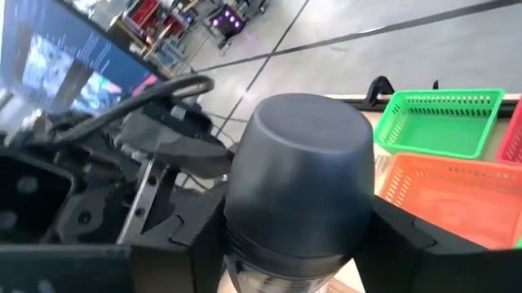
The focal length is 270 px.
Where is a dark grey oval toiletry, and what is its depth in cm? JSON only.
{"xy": [302, 163], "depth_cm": 6.7}
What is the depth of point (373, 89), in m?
0.536
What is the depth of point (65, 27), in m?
0.642
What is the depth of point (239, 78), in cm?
339.4
